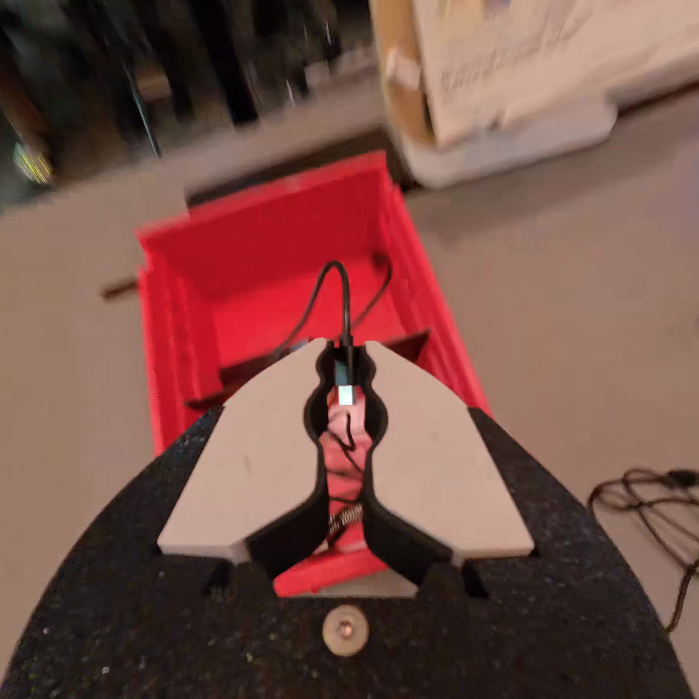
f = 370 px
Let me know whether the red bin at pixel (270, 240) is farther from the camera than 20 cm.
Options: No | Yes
Yes
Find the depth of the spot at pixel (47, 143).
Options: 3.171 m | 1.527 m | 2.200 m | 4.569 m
1.527 m
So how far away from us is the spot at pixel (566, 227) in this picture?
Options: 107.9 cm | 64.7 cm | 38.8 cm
38.8 cm
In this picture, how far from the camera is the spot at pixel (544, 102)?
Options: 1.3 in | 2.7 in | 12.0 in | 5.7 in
12.0 in
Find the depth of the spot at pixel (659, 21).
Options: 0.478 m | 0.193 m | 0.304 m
0.304 m
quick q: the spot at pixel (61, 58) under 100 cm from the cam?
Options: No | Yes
No
